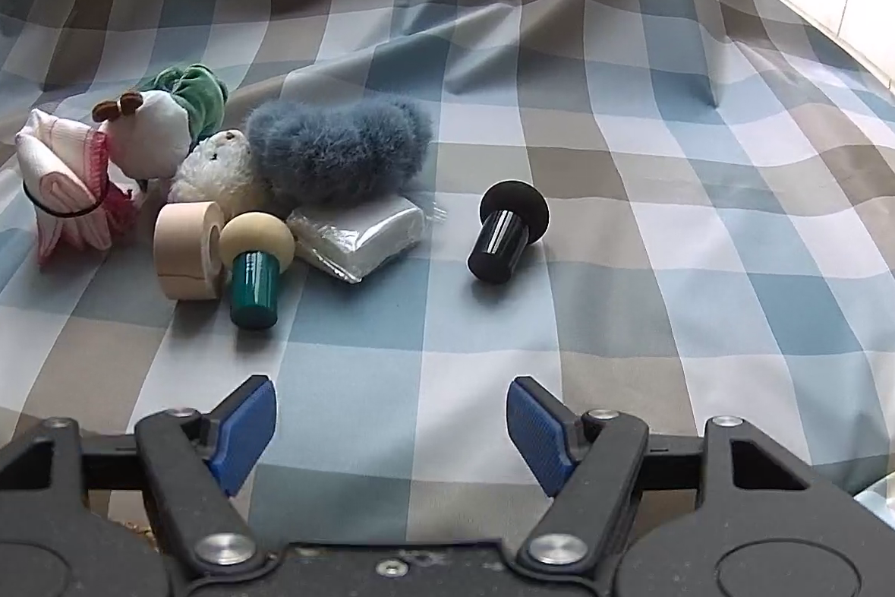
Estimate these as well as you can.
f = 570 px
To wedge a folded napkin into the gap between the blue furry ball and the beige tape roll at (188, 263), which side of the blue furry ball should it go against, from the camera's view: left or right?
Left.

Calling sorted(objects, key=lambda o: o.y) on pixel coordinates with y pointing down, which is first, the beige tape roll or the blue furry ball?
The blue furry ball.

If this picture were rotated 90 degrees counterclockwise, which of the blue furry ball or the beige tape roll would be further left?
The blue furry ball.

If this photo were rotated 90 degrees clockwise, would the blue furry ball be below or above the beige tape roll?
Below.

